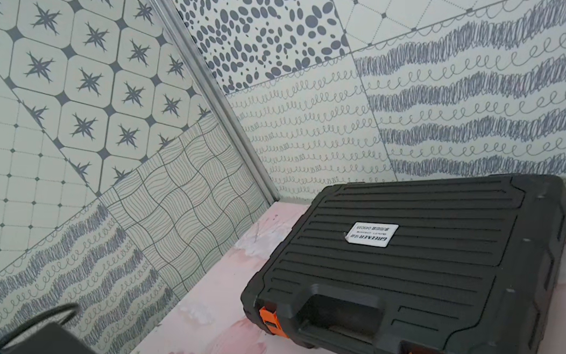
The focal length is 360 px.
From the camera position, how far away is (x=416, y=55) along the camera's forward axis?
0.50 m

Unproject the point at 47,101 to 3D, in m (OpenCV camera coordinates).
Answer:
(-0.426, -0.123, 0.669)

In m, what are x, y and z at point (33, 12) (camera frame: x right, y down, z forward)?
(-0.434, -0.261, 0.661)

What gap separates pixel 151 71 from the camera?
2.589ft

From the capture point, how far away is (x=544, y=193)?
1.342 ft

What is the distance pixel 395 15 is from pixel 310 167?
36.4 centimetres

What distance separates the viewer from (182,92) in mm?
832

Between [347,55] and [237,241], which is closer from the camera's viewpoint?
[347,55]

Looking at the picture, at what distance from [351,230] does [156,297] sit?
1.625 ft

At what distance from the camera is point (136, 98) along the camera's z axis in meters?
0.77

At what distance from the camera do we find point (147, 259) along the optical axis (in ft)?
2.54

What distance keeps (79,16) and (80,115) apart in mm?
167

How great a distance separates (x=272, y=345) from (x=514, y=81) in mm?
451

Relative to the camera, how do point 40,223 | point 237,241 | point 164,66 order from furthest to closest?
1. point 237,241
2. point 164,66
3. point 40,223

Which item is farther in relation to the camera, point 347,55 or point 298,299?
point 347,55

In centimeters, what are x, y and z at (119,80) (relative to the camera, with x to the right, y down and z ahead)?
(-32.8, -17.4, 74.7)

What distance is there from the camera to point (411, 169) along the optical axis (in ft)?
2.01

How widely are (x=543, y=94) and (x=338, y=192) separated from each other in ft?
1.01

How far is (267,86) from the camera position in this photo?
0.74 meters

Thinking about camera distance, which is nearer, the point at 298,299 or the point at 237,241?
the point at 298,299

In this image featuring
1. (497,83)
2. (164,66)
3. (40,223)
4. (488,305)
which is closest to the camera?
(488,305)

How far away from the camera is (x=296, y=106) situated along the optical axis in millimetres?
720

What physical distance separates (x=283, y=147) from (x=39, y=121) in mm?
467
